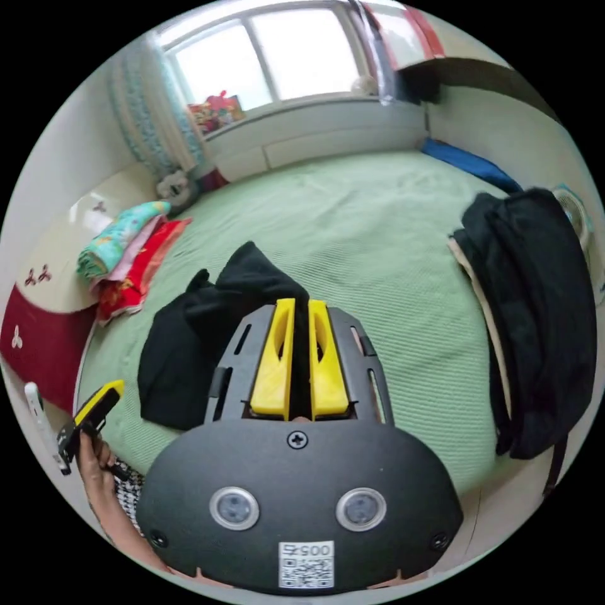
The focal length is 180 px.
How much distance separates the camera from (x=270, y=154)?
1.161m

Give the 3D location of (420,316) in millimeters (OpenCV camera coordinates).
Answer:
(210, 17, 282)

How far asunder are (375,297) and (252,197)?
0.922 m

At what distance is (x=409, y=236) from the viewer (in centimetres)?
39.8

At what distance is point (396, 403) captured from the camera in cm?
22.5

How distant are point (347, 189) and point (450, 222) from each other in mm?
441

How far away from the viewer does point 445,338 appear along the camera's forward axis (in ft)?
0.810

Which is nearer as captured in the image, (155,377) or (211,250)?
(155,377)

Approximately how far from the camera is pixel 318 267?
1.348 ft

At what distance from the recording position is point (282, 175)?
40.32 inches

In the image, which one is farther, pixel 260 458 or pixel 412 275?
pixel 412 275

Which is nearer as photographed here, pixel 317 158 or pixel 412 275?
pixel 412 275

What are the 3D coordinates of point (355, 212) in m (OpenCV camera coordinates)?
(0.164, -0.305, 0.515)

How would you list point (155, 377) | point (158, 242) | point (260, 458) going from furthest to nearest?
point (158, 242), point (155, 377), point (260, 458)

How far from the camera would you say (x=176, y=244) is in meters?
0.811

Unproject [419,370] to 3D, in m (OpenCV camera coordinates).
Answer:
(0.183, 0.102, 0.238)

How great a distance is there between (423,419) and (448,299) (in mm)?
224

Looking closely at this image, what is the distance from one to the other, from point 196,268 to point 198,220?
2.016 feet

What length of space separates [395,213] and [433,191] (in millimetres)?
330

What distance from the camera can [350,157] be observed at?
103.8cm

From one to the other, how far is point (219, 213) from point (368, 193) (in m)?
0.802

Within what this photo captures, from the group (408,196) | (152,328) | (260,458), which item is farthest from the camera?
(408,196)

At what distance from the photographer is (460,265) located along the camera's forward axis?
306 mm
